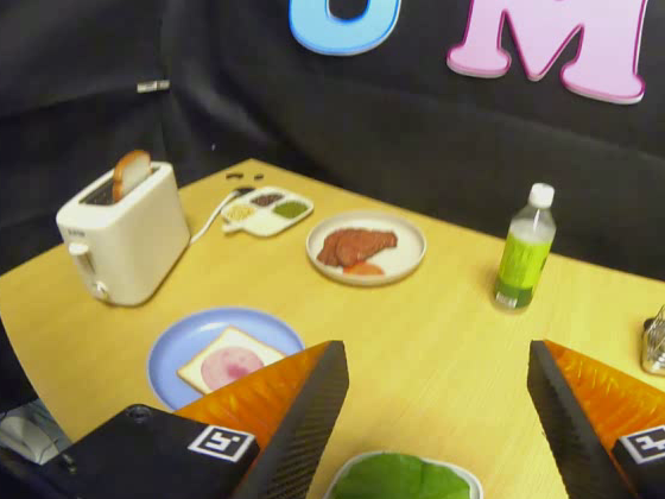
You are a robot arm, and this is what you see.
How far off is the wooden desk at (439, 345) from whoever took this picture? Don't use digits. forty-eight centimetres
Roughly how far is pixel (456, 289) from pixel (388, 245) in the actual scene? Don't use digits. fifteen centimetres
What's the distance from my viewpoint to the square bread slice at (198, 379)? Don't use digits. forty-one centimetres
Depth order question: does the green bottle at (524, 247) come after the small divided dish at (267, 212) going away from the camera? no
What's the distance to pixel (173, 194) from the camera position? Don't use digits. sixty-two centimetres
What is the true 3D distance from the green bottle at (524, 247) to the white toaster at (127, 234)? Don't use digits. fifty-four centimetres
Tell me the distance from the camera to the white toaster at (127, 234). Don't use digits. fifty centimetres
